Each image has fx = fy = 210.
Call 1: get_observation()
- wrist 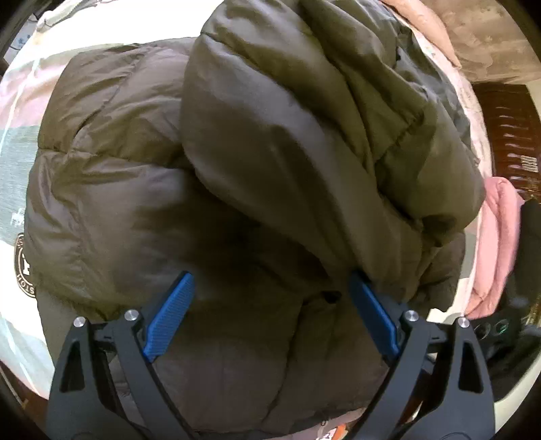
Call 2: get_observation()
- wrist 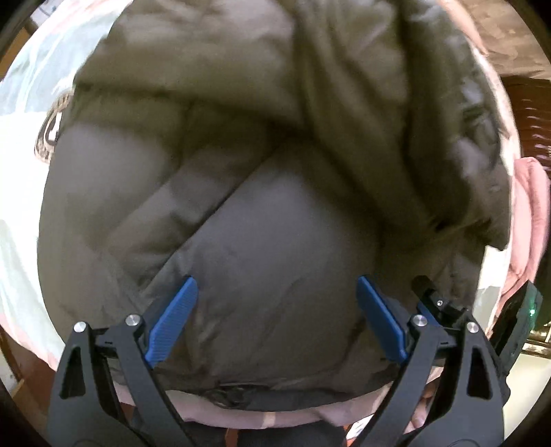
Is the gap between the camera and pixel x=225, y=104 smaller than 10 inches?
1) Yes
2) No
1
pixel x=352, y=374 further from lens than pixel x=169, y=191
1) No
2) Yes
2
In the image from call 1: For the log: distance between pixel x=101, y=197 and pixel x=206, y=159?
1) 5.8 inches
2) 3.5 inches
2
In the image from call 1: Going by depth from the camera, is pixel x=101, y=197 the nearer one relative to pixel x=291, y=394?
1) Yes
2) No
1
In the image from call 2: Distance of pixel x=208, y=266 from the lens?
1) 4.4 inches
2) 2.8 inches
1
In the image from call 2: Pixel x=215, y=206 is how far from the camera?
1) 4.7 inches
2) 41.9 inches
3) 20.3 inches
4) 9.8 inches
1
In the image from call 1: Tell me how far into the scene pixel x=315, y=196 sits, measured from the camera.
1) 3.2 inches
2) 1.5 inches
1
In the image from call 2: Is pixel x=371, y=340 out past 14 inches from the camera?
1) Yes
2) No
2
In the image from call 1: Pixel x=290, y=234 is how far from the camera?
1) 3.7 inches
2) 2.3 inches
1
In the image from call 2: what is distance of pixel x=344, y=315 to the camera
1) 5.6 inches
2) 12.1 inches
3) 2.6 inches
1
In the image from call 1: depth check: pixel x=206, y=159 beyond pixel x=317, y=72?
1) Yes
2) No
1
